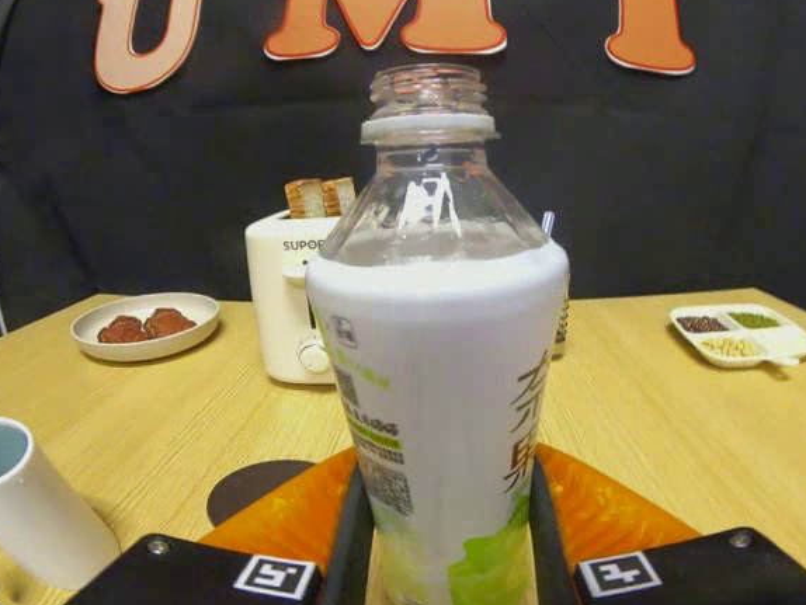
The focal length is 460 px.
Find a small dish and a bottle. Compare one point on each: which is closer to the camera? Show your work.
Small dish: at (198, 308), depth ≈ 52.4 cm
Bottle: at (435, 270), depth ≈ 8.1 cm
Depths: 8.1 < 52.4
Answer: bottle
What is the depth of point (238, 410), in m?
0.330
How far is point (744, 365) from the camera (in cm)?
36.8
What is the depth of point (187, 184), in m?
0.612
